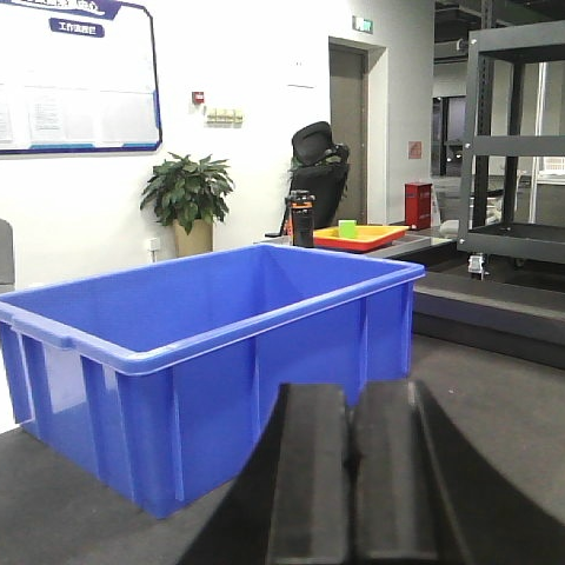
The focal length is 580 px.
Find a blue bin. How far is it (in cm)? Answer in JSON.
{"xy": [147, 371], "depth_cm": 51.0}
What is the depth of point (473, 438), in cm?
69.5
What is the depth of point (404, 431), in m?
0.10
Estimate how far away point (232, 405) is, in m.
0.60
